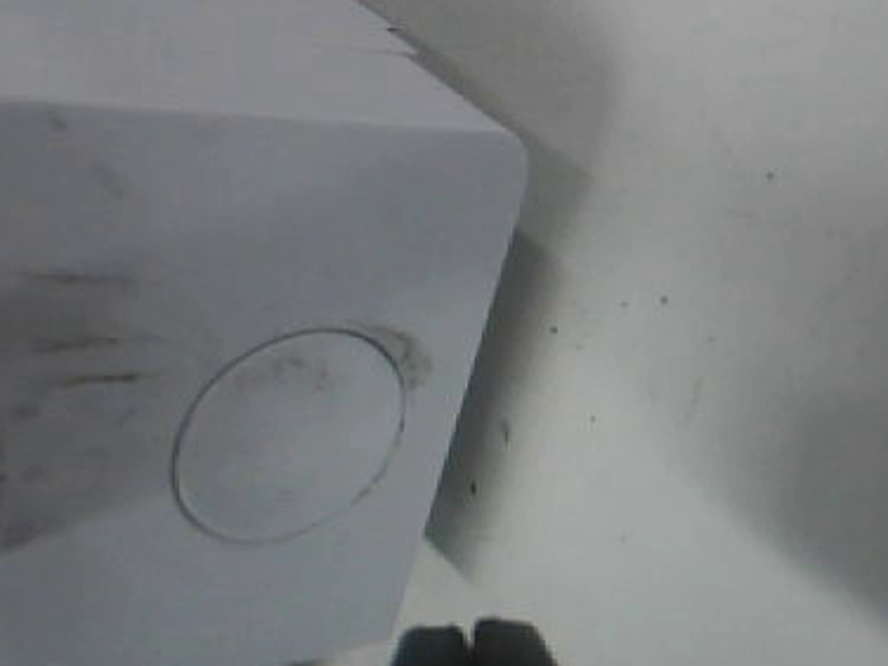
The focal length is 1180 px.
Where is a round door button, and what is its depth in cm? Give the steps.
Pixel: (286, 431)
Edge pixels: (176, 492), (400, 380)
Apparent size = √((400 − 176)² + (492 − 380)²) = 250 px
Real size ≈ 3.5 cm
Distance from the camera = focal length × real size ÷ apparent size = 1180 × 3.5 ÷ 250 = 16.5 cm
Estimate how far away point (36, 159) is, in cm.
12.3
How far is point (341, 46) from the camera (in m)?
0.171
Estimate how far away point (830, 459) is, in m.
0.148
